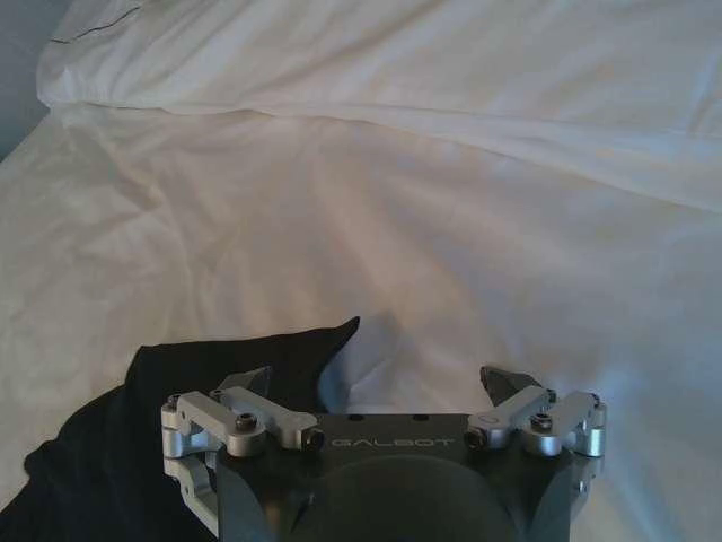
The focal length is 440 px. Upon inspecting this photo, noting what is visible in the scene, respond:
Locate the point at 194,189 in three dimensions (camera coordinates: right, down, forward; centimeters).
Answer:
(-17.2, -9.2, 47.3)

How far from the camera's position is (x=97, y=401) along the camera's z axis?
0.384 m

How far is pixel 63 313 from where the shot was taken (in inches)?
20.31

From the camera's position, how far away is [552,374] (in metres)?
0.200

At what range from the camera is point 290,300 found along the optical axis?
0.311 metres

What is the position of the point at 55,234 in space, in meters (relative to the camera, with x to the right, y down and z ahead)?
(-0.430, -0.058, 0.629)

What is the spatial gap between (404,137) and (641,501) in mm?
251

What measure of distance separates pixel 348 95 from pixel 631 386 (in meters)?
0.255

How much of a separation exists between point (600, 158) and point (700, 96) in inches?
1.69

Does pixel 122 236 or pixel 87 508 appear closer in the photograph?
pixel 87 508

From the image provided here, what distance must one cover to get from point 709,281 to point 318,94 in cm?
28.0

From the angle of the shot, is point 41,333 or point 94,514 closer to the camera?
point 94,514

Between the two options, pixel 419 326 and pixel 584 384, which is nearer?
pixel 584 384

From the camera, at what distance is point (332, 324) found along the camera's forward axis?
0.928 feet

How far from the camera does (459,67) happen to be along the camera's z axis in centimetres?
25.3

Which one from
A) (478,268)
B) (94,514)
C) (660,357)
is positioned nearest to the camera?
(660,357)

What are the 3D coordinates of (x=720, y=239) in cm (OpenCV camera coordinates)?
(15.5, -1.5, 18.6)

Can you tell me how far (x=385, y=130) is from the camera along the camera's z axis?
0.335 metres

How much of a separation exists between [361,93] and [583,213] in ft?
0.565

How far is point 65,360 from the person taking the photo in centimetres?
46.9

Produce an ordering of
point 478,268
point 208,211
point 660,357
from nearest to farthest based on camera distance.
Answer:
point 660,357
point 478,268
point 208,211

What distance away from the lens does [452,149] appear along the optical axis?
28.7cm

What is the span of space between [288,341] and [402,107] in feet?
0.559
